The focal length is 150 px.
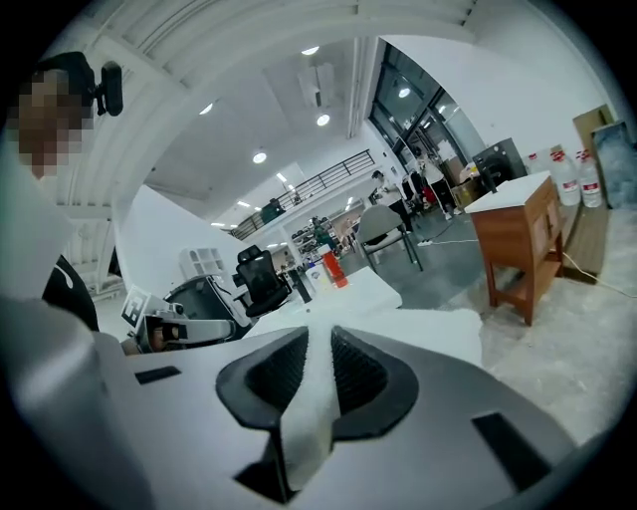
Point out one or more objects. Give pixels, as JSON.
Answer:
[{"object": "towel", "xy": [307, 398]}]

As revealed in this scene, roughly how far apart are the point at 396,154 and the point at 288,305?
6519 mm

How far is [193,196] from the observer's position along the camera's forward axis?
5.28 metres

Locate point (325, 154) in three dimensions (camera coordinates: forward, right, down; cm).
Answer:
(626.3, 20.6, -461.5)

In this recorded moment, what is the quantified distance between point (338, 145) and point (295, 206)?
3594 millimetres

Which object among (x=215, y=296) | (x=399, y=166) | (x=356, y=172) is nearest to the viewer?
(x=215, y=296)

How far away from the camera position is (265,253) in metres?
1.99

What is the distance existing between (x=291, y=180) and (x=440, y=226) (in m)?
6.41

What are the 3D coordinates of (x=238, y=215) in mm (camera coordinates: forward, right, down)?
(6750, -4118, -1881)

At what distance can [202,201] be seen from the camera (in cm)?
584.2

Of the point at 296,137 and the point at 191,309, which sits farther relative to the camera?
the point at 296,137

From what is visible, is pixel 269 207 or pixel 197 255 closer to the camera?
pixel 197 255

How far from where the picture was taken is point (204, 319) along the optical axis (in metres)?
1.23

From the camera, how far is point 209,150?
3.94 metres

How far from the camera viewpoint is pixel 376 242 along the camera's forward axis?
157.7 cm

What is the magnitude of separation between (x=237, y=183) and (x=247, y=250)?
19.960 feet

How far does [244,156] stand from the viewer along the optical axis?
16.791 feet

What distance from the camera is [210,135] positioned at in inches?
136.11
